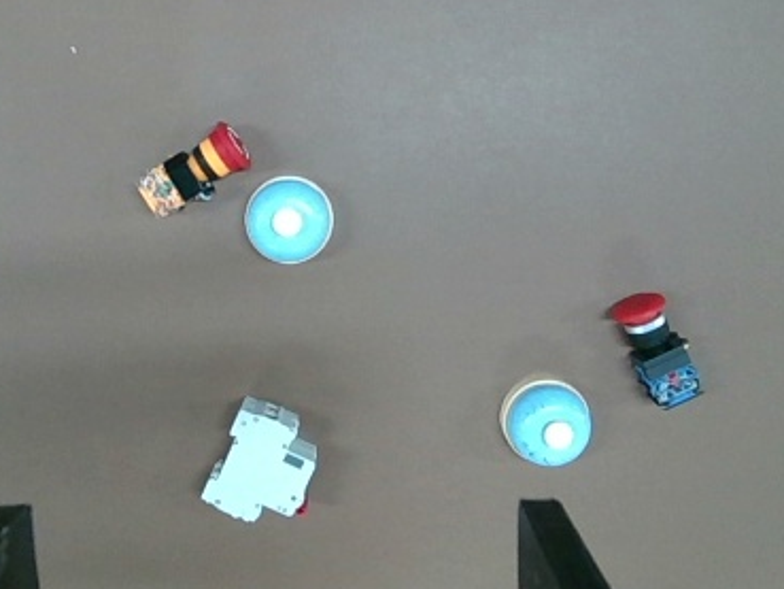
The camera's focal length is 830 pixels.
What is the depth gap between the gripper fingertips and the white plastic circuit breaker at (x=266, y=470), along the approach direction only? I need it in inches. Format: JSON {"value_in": 16.0}
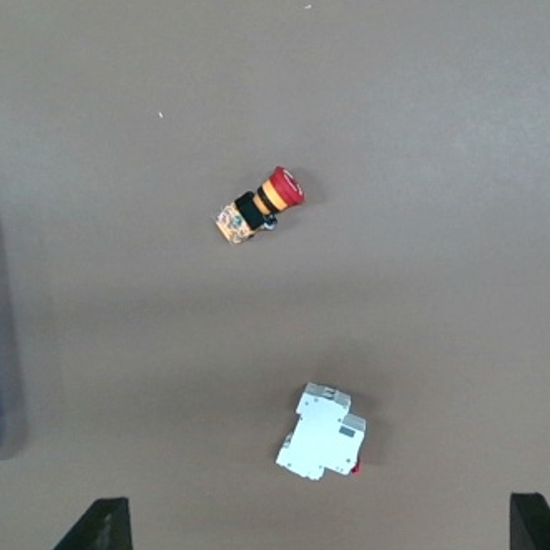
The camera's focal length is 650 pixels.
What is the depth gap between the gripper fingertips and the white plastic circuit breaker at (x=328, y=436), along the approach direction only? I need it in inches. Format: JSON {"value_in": 16.1}
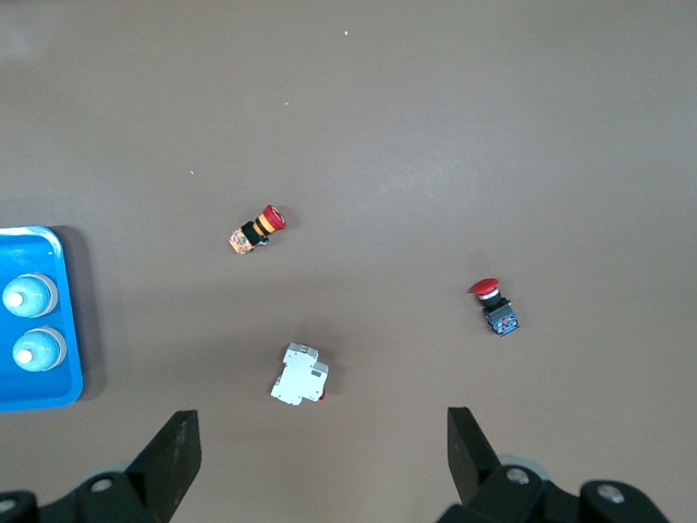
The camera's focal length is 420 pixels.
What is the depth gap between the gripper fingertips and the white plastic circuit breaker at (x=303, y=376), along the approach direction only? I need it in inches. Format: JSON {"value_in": 16.5}
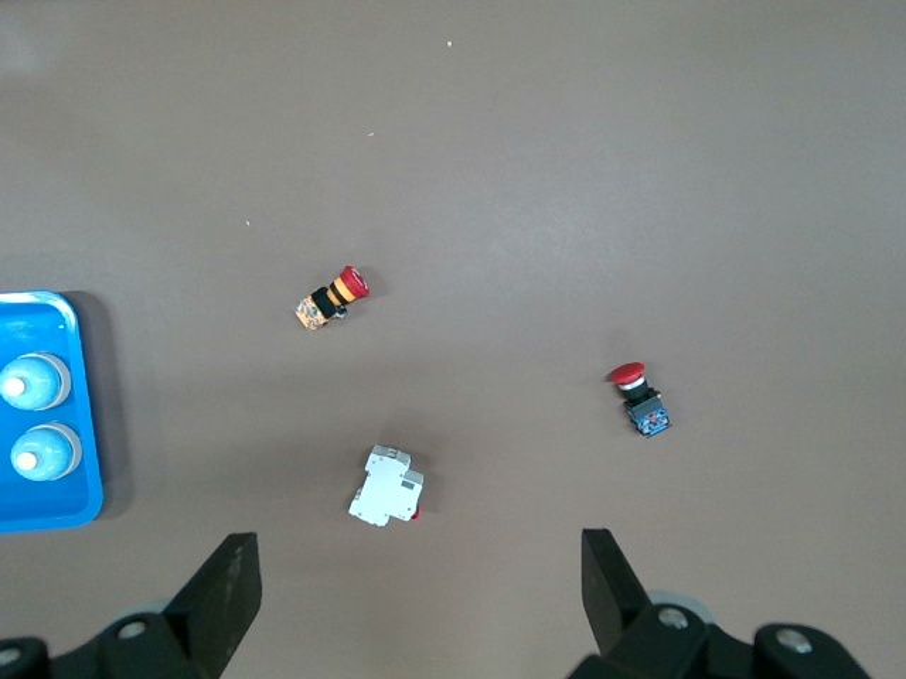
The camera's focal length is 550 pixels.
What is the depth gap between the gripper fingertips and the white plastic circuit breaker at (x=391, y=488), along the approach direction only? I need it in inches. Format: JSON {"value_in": 16.5}
